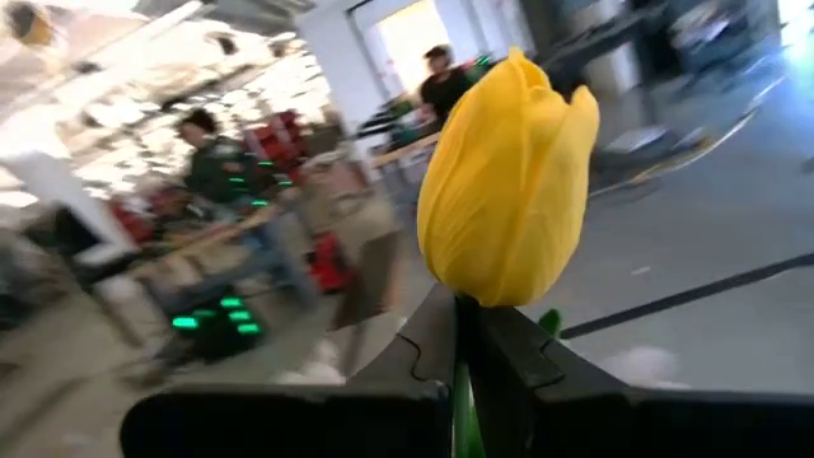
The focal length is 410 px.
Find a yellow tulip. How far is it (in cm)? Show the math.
Pixel: (504, 188)
Endpoints: (435, 152), (583, 210)
Size in the image = √((583 − 435)² + (210 − 152)²) = 159 px
Physical size ≈ 3.3 cm
Distance from the camera = focal length × physical size ÷ size in the image = 410 × 3.3 ÷ 159 = 8.5 cm
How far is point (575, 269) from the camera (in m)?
2.275
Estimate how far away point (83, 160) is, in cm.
367.8
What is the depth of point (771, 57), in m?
3.536
